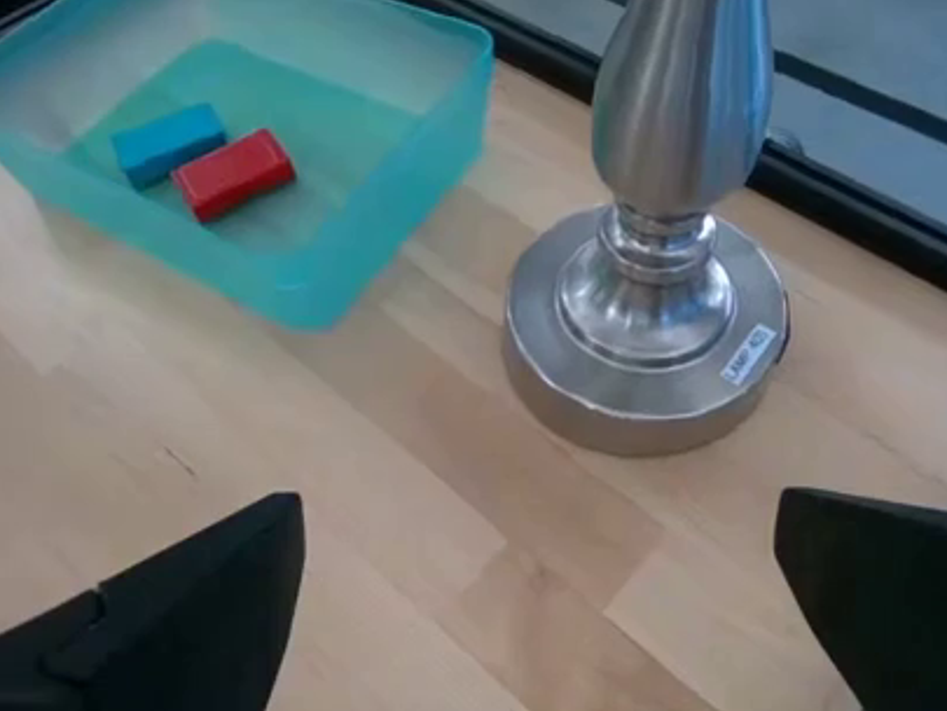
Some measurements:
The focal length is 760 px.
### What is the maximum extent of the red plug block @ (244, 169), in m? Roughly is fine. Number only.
0.06

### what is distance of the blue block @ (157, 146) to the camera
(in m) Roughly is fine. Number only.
0.44

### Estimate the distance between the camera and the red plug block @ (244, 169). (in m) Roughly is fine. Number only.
0.43

